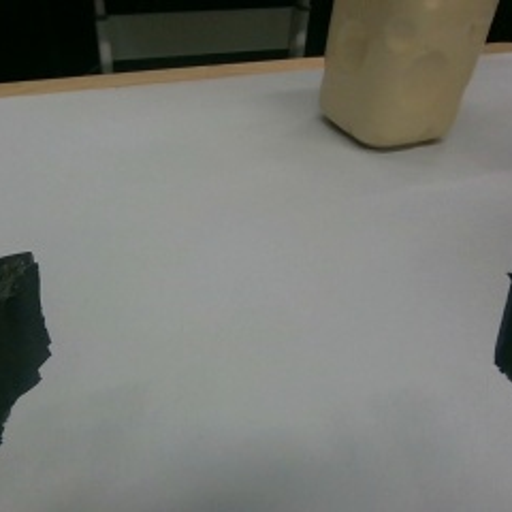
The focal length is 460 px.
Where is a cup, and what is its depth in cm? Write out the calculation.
Position in the image: (402, 65)
Edges: (325, 74), (472, 74)
Size in pixels = 472 − 325 = 147 px
True size ≈ 9.8 cm
Distance from the camera = focal length × true size / size in pixels = 460 × 9.8 / 147 = 30.7 cm
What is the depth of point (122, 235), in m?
0.244
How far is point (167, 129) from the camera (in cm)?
34.7
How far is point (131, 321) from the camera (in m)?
0.198
